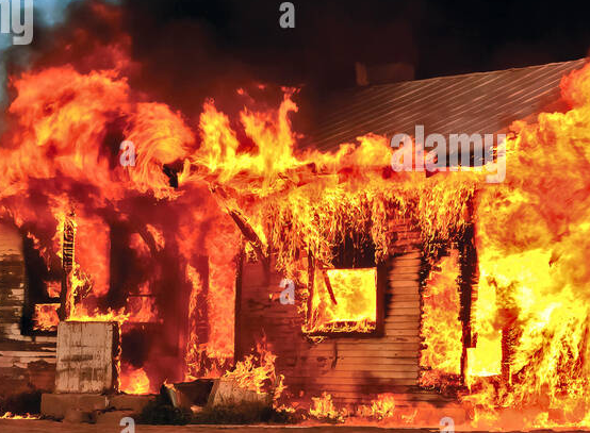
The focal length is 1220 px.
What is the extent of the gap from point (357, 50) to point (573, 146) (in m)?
11.2

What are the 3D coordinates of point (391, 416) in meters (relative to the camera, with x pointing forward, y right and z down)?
(18.79, 1.49, 3.10)

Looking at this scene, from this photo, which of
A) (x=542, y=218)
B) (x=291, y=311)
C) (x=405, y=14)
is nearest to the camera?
(x=542, y=218)

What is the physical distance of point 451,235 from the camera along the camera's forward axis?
18430 millimetres

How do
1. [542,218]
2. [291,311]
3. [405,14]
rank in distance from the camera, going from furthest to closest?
[405,14] → [291,311] → [542,218]

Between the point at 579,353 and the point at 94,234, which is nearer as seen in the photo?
the point at 579,353

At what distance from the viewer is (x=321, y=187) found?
19520mm

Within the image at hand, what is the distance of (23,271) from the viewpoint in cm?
2376

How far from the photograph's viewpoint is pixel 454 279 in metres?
18.4

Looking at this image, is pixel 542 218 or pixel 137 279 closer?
pixel 542 218

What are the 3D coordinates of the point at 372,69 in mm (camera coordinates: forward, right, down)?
(27342, 1734, -3309)

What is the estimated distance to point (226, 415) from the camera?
18.5 metres

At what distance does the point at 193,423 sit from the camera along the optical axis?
18188mm

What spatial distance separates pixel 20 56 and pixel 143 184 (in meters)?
2.96

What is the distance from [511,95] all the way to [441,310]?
15.7 ft

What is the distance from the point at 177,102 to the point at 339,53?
734 cm

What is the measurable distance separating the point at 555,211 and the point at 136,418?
6943 millimetres

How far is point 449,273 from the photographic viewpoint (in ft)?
60.5

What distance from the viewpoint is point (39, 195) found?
21459 millimetres

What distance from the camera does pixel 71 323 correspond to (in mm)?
20074

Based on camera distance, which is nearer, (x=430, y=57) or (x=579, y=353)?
(x=579, y=353)

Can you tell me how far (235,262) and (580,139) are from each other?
7119mm

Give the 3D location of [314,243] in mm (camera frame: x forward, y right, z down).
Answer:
(19919, 327, 434)
